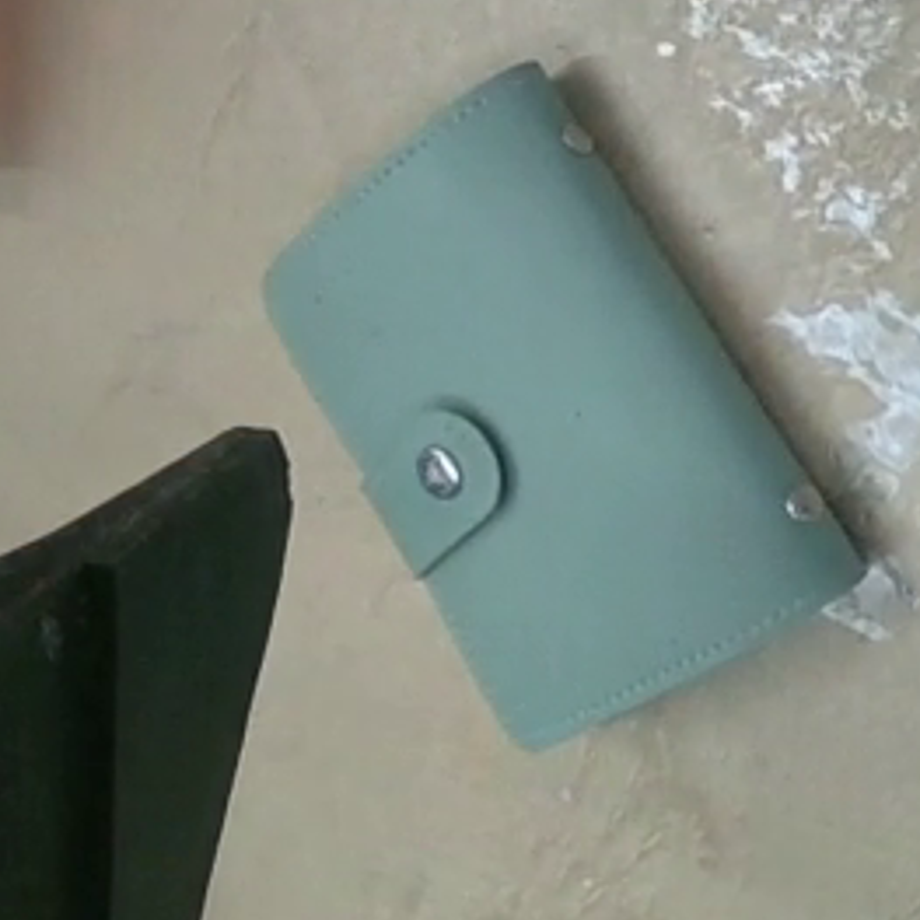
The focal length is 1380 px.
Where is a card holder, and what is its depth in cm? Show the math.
Location: (571, 456)
Edges: (377, 169), (702, 672)
Apparent span = sqrt((702 - 377)^2 + (672 - 169)^2) = 599 px
Real span ≈ 10.3 cm
Depth = focal length * real span / apparent span = 1380 * 10.3 / 599 = 23.7 cm
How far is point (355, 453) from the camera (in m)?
0.26
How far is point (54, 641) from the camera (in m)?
0.09
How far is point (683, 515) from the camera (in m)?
0.23
